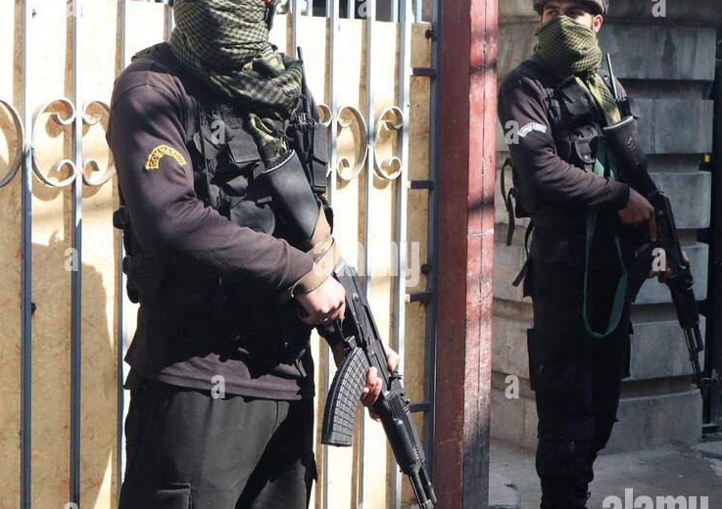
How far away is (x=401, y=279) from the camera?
380cm

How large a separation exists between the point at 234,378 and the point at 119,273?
437 mm

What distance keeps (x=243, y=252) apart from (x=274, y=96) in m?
0.37

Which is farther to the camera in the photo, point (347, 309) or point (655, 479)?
point (655, 479)

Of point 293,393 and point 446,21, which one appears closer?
point 293,393

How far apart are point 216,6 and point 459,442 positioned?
1.51 meters

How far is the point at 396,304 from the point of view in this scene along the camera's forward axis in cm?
379

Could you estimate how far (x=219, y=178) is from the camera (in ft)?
9.76

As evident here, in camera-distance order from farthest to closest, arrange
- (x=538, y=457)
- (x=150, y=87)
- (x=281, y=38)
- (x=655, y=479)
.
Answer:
(x=655, y=479) → (x=538, y=457) → (x=281, y=38) → (x=150, y=87)

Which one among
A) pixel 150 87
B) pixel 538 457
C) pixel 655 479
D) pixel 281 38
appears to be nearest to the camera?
pixel 150 87

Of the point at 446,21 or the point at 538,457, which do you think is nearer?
the point at 446,21

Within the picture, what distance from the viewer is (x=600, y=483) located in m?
6.22

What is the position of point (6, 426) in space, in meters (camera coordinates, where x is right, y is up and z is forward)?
(-0.78, -0.38, 3.02)

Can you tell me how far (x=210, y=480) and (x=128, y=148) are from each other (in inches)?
28.4

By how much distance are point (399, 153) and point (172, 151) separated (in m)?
1.10

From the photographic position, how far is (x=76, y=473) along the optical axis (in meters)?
3.12

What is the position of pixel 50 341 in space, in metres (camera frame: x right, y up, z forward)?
(-0.70, -0.20, 3.10)

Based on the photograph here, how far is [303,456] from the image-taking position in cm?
315

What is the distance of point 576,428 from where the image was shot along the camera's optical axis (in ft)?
15.3

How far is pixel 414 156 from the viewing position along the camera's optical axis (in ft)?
12.7

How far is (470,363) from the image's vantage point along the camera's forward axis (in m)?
3.84

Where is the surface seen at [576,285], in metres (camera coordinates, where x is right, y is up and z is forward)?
(0.73, -0.10, 4.63)

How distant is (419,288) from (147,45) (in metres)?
1.10
